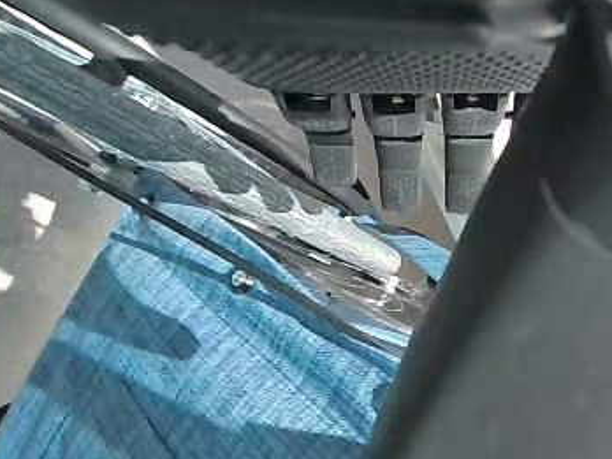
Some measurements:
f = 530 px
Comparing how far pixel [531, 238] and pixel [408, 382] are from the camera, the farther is pixel [408, 382].
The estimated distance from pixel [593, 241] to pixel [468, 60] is 3.3 cm.
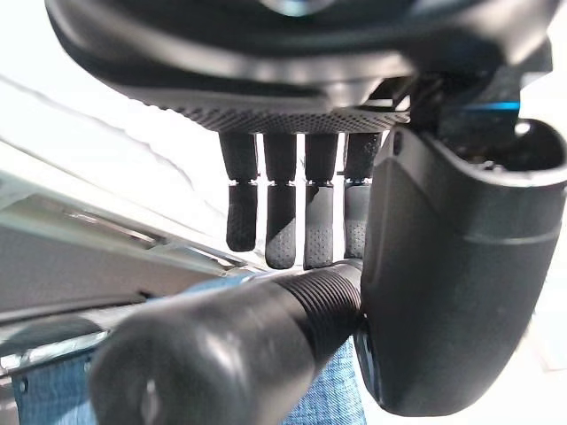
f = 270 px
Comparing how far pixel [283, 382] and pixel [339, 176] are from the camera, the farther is pixel [339, 176].
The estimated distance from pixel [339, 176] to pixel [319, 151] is 1.9 cm.
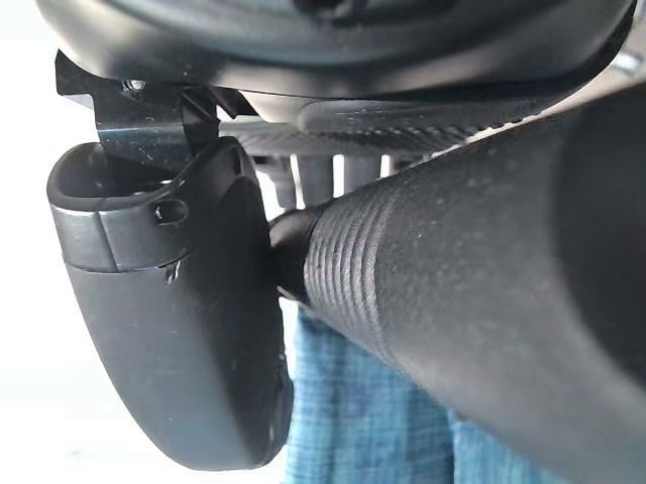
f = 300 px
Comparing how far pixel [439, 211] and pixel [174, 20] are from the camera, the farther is pixel [439, 211].
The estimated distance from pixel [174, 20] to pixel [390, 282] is 6.7 cm.
